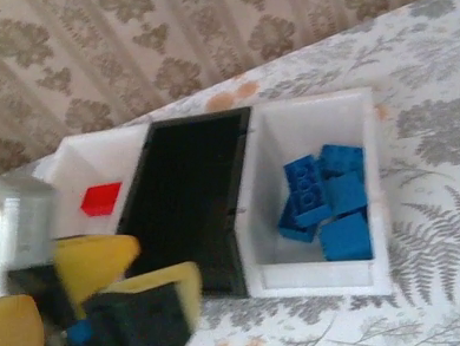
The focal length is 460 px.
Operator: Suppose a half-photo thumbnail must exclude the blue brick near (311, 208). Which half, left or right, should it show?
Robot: Left
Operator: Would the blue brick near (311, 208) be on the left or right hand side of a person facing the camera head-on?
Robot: Left
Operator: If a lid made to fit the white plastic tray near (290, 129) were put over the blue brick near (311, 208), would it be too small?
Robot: No
